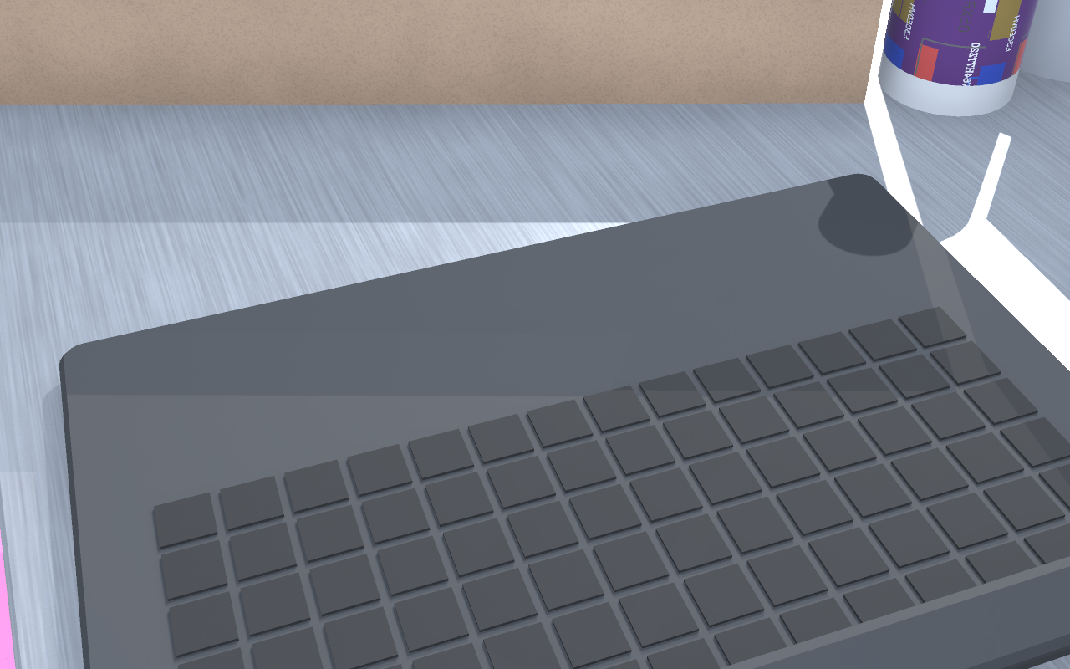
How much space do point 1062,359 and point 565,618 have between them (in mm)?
206

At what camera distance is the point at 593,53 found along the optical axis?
0.533 m

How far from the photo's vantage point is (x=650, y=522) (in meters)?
0.349

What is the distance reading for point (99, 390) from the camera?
39.4 cm

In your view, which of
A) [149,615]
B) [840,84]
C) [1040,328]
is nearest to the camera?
[149,615]

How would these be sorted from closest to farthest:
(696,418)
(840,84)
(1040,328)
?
(696,418) < (1040,328) < (840,84)

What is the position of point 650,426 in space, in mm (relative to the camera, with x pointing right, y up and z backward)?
(36, -28, -377)

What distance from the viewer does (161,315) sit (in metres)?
0.441

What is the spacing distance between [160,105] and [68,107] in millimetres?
41

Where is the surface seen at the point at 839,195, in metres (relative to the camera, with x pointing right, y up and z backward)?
(0.117, 0.053, -0.471)

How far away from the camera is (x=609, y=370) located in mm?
398

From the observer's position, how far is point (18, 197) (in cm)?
49.9

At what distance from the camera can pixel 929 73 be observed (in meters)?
0.528

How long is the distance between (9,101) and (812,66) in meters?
0.359

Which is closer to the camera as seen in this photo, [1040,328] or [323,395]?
[323,395]

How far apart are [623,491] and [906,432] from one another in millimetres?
90

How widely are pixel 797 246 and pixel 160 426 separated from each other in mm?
230

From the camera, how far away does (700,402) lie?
384 millimetres

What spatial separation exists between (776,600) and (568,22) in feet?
0.945

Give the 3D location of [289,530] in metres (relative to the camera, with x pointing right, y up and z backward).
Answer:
(-0.070, -0.056, -0.348)

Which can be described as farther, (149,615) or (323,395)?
(323,395)

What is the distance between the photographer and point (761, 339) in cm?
40.8

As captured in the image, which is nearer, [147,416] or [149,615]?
[149,615]
